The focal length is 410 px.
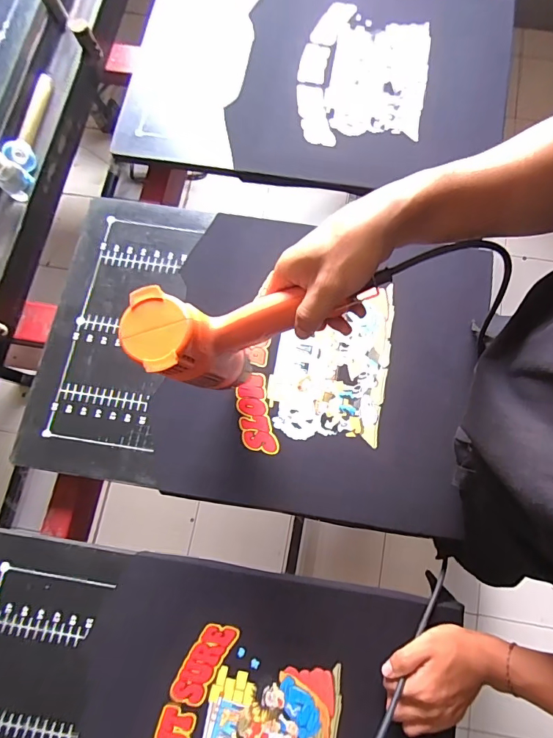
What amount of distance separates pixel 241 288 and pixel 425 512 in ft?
1.301

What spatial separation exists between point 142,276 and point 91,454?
257mm

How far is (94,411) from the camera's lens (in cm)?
58.9

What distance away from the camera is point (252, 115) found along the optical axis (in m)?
0.667

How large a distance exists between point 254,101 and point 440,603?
0.770 metres

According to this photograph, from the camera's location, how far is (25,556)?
1.798 ft

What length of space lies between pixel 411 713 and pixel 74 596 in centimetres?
41.2

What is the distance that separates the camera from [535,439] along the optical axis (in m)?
0.276

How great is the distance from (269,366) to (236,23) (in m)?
0.678

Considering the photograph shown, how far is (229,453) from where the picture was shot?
21.42 inches

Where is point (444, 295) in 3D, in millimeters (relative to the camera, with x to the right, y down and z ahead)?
(234, -98, 540)

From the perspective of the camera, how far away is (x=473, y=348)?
53.0cm

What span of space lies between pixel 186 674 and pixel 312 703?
150 mm

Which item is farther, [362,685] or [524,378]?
[362,685]

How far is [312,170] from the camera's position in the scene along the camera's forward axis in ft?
2.101

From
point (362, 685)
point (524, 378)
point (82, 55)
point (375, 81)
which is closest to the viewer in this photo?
point (524, 378)

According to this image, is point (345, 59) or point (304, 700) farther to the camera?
point (345, 59)

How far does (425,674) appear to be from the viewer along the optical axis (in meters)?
0.403

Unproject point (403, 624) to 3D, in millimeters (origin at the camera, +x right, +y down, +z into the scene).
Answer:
(152, 300, 454)

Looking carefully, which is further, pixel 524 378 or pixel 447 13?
pixel 447 13

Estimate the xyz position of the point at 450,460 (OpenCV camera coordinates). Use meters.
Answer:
(0.226, 0.118, 0.497)

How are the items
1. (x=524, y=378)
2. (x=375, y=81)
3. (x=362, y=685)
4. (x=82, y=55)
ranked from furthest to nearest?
1. (x=82, y=55)
2. (x=375, y=81)
3. (x=362, y=685)
4. (x=524, y=378)

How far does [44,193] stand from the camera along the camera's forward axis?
0.679m
